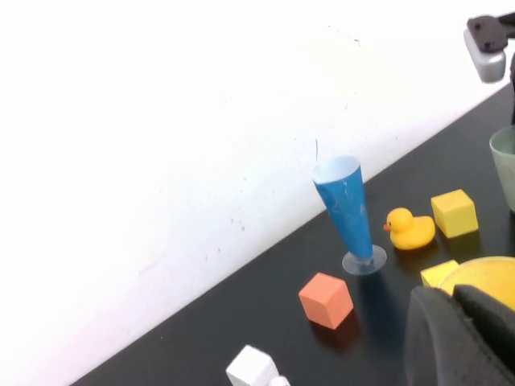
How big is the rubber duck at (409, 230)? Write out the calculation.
Real size ~ 5.3 cm
Edge pixels: (387, 223), (432, 238)
Size in pixels = sqrt((432 - 387)**2 + (238 - 223)**2) = 47 px
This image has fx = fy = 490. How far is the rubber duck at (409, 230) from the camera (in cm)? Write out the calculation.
Distance from the camera = focal length * real size / size in pixels = 490 * 5.3 / 47 = 55.3 cm
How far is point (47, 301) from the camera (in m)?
0.558
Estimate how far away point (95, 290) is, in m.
0.585
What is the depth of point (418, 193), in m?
0.688
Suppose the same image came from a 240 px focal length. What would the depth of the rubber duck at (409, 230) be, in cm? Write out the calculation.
Distance from the camera = focal length * real size / size in pixels = 240 * 5.3 / 47 = 27.1 cm
